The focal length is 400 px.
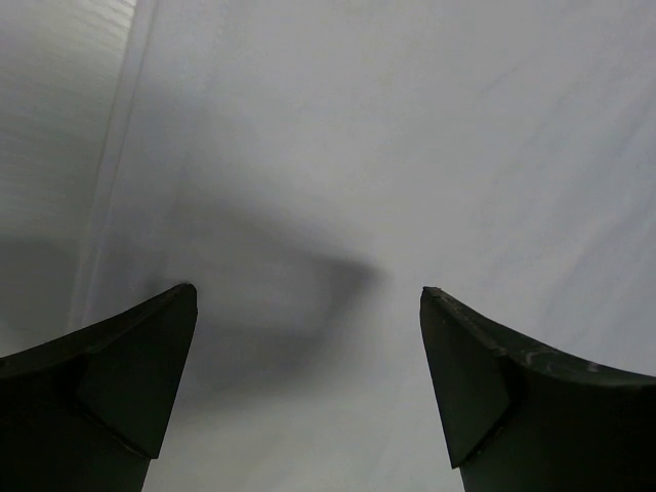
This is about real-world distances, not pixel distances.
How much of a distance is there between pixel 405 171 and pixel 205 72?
8.5 cm

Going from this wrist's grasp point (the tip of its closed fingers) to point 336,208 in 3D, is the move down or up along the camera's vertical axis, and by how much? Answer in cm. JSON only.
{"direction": "up", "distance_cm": 3.3}

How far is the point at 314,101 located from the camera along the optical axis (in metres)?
0.142

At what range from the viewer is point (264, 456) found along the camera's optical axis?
198 mm

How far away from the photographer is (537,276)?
0.219 metres

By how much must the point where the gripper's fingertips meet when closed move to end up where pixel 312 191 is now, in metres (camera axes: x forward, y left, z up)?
(0.005, -0.002, 0.039)

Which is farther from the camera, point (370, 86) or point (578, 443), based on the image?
point (370, 86)

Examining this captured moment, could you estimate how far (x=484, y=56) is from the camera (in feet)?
0.522

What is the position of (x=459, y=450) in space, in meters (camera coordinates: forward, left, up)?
(0.106, -0.037, -0.053)

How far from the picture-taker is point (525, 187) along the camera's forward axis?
0.192 meters

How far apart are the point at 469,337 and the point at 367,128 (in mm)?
89

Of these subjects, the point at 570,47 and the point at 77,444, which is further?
the point at 570,47

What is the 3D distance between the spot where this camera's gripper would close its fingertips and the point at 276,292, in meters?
0.021

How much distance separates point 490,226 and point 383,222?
5.9 cm

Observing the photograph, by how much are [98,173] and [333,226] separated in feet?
0.281

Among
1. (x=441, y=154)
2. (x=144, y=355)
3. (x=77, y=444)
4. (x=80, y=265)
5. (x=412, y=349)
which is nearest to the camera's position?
(x=77, y=444)

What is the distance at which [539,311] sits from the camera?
0.231 metres

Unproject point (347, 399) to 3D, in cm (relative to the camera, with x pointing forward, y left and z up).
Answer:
(20.3, -1.4, -7.5)

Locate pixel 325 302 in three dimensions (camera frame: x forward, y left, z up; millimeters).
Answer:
(176, -2, -23)

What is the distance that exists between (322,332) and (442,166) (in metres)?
0.090

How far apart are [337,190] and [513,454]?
0.107m

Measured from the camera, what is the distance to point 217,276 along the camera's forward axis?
154mm

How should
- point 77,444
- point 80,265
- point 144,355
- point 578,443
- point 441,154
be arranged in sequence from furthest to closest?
point 441,154 > point 80,265 > point 144,355 > point 77,444 > point 578,443

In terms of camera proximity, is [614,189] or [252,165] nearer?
[252,165]

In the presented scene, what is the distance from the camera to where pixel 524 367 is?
0.245ft

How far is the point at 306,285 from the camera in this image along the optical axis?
0.170m

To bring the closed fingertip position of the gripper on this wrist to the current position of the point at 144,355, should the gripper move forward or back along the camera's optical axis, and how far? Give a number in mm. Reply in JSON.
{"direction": "back", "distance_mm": 41}
